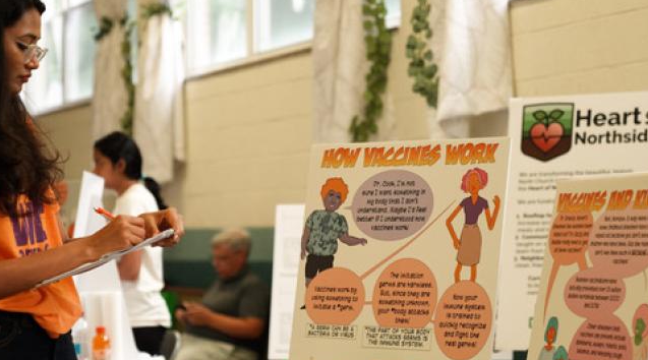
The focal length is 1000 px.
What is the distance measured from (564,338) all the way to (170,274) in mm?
5187

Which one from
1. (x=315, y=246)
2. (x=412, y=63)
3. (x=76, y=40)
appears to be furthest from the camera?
(x=76, y=40)

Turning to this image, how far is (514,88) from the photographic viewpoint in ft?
14.9

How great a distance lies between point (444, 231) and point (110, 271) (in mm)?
1845

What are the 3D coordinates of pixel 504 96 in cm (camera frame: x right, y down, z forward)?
(80, -38, 449)

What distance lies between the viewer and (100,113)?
7.50 metres

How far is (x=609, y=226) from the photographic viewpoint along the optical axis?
178 centimetres

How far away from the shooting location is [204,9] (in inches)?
273

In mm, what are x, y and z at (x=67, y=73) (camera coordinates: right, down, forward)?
(-2287, -949, 8838)

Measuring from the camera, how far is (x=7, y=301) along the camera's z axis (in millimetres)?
1909

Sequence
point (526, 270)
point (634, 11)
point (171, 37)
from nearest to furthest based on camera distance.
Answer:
point (526, 270), point (634, 11), point (171, 37)

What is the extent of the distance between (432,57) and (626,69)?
1.08 meters

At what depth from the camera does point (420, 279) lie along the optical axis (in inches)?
75.7

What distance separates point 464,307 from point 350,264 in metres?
0.27

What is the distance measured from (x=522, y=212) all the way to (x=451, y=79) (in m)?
1.51

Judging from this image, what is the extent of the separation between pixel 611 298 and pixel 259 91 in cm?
466

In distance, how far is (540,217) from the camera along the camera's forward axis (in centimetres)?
313

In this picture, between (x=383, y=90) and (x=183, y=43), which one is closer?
(x=383, y=90)

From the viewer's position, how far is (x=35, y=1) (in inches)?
79.8

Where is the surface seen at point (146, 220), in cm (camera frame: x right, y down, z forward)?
(-36, 8, 204)

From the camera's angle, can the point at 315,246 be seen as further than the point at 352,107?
No

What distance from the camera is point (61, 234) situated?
2.20 meters

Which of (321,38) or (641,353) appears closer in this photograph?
(641,353)
